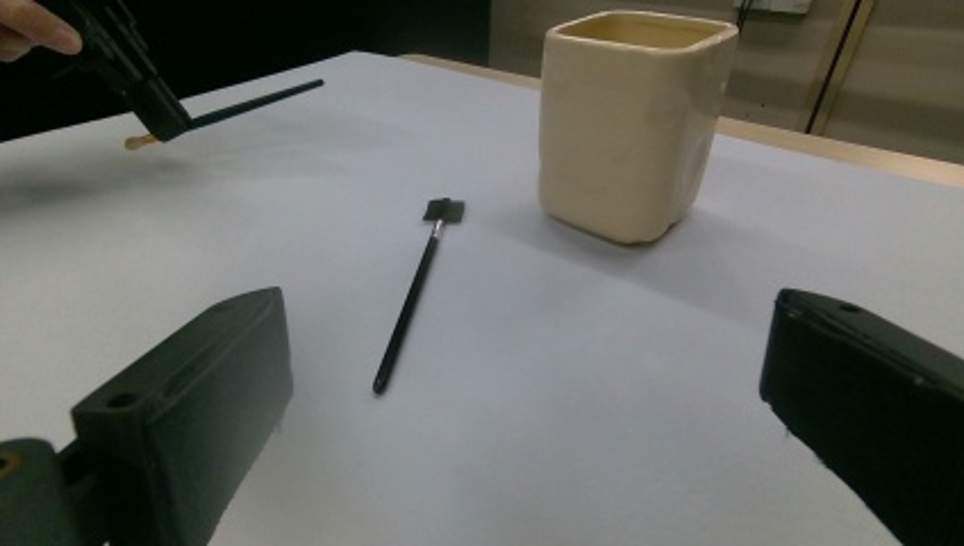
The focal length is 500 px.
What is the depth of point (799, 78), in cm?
125.6
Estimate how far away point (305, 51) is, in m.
0.978
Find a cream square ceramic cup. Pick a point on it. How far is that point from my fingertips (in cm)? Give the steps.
Where the fingertips would meet: at (520, 300), depth ≈ 11.2 cm
Cream square ceramic cup: at (630, 119), depth ≈ 24.0 cm
Ahead = object depth - fingertip depth = 24.0 - 11.2 = 12.8 cm
Right of the fingertips ≈ 6.4 cm
Down from the fingertips ≈ -8.0 cm
Total distance = sqrt(ahead^2 + right^2 + down^2) = sqrt(12.8^2 + 6.4^2 + (-8.0)^2) = 16.4 cm
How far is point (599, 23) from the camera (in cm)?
28.9
